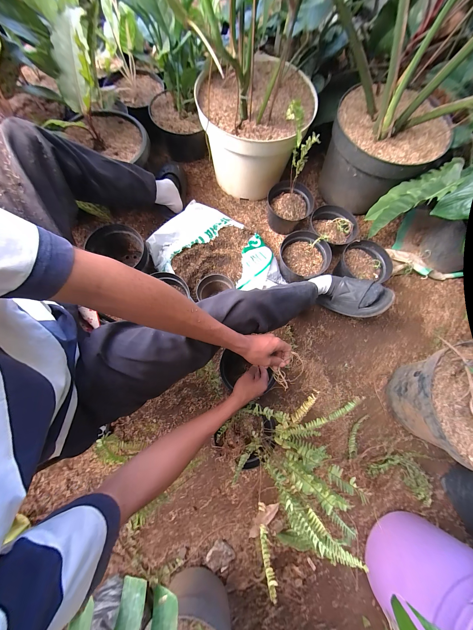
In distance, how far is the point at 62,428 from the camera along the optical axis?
1.085ft

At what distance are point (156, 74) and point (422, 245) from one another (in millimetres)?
1342

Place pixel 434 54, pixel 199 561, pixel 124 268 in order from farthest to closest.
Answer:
pixel 434 54, pixel 199 561, pixel 124 268

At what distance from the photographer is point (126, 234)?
2.246ft

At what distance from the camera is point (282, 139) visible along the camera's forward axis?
2.073ft

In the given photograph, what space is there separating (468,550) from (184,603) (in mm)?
656

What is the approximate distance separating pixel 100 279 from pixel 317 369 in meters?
0.712

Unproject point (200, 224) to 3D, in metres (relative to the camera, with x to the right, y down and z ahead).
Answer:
(-0.136, -0.347, 0.791)

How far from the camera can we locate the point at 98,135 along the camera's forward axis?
0.699m

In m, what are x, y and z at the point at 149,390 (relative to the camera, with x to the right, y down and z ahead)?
(-0.160, 0.138, 0.381)

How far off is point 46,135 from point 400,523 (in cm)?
132.6

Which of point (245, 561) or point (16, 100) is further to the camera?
point (16, 100)

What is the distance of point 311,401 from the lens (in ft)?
1.388

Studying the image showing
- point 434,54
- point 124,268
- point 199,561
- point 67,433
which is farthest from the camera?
point 434,54

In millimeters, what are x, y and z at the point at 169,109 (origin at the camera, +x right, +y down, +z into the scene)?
(-262, -810, 816)

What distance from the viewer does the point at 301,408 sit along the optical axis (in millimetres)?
429

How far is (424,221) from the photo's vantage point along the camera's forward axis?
2.918 ft

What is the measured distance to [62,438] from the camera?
33.0cm

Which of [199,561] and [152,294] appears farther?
[199,561]

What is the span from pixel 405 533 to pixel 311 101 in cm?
129.9

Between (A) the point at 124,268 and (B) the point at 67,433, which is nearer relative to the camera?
(A) the point at 124,268

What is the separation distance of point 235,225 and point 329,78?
576 mm

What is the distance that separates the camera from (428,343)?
774 millimetres
